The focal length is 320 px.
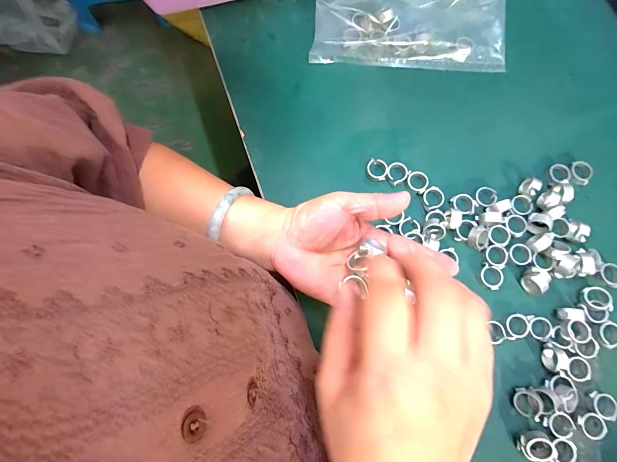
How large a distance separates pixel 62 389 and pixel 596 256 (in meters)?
0.409

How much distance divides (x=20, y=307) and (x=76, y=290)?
1.9 cm

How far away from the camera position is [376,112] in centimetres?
35.1

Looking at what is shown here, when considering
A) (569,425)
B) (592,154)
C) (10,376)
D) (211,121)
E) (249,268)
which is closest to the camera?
(10,376)

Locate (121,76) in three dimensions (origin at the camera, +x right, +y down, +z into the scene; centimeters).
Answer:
(-71.1, -58.8, 122.1)

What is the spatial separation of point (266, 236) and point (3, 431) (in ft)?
0.583

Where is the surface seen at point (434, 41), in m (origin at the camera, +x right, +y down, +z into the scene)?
(0.138, -0.207, 0.353)

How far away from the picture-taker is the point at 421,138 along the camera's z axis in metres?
0.343

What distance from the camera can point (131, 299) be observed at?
15.4 cm

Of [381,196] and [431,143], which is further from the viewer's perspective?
[431,143]

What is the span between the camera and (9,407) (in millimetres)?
117

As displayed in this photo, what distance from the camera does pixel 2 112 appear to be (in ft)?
0.572

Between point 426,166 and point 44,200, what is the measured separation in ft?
1.027

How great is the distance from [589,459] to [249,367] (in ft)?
1.039

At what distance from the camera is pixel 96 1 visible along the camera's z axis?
1.126 meters

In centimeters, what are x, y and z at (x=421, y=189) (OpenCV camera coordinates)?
(11.3, -4.2, 32.4)

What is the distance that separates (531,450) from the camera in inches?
10.86

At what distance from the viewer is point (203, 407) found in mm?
158

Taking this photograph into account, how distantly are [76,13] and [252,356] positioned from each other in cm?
157.4

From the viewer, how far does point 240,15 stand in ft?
1.238

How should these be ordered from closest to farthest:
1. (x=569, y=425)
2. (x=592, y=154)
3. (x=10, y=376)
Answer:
(x=10, y=376) → (x=569, y=425) → (x=592, y=154)

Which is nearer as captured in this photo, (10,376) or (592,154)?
(10,376)

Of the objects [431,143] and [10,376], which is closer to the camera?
[10,376]
